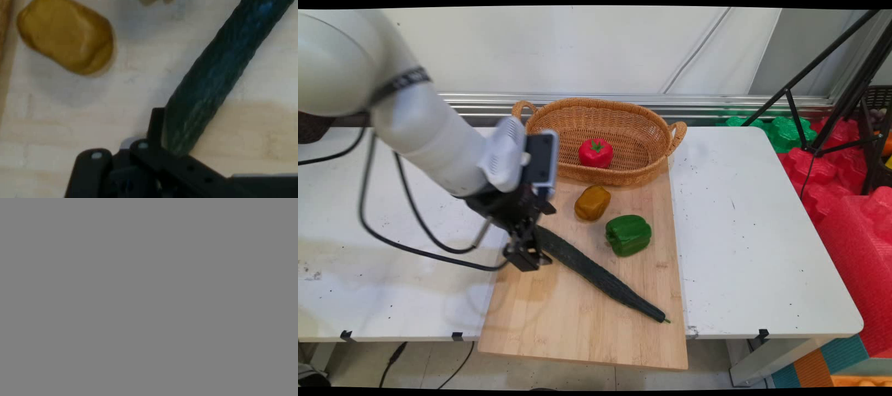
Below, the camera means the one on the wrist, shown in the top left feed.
The breadth of the brownish-yellow pepper at (67,30) is about 5 cm.
The object referred to as the brownish-yellow pepper at (67,30) is roughly 9 cm long.
The long dark green cucumber at (254,27) is at a depth of 29 cm.
